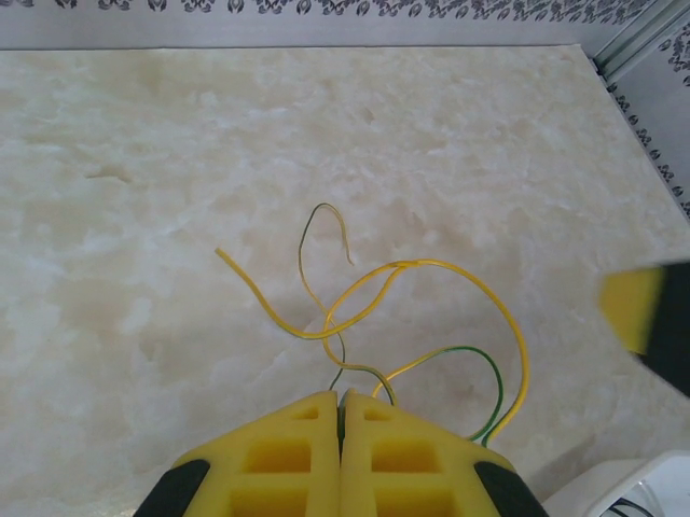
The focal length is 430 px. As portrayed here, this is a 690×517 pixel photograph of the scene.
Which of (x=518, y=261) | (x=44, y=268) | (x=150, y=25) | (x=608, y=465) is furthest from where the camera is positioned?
(x=518, y=261)

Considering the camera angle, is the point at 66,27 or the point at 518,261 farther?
the point at 518,261

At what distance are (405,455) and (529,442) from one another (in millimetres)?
310

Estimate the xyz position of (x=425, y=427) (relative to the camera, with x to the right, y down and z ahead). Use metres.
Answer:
(0.016, 0.030, 0.076)

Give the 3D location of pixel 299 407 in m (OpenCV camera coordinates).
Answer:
(-0.008, 0.029, 0.084)

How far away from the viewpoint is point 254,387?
0.279 m

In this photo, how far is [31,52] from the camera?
312mm

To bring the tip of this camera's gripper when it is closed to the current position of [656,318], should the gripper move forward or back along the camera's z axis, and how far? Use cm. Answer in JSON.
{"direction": "forward", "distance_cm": 5.2}

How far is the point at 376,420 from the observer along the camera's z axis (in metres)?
0.078

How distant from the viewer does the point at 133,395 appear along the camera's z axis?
0.254 metres

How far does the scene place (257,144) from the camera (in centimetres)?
34.7

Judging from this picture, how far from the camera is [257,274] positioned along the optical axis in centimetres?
30.7

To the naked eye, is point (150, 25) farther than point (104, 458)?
Yes

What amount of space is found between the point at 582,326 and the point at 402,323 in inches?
7.32

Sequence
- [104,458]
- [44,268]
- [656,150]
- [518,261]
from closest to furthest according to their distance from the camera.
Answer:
[104,458], [44,268], [518,261], [656,150]

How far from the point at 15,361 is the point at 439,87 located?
430 mm

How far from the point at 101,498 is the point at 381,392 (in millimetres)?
181

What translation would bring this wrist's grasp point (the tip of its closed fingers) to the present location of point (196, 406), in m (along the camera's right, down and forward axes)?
(-0.089, 0.056, 0.170)

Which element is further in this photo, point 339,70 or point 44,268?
point 339,70

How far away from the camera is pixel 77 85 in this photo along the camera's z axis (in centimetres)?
31.5

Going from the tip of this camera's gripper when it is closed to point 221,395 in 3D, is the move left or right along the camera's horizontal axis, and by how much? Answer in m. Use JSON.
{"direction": "left", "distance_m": 0.075}

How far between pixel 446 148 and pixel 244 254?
0.756ft

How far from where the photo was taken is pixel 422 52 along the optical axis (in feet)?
1.496

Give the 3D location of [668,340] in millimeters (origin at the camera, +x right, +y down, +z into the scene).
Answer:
(113, 27, 143)

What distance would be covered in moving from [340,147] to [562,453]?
31.2 cm

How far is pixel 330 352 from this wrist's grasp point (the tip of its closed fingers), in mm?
212

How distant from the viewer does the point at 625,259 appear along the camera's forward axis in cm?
44.2
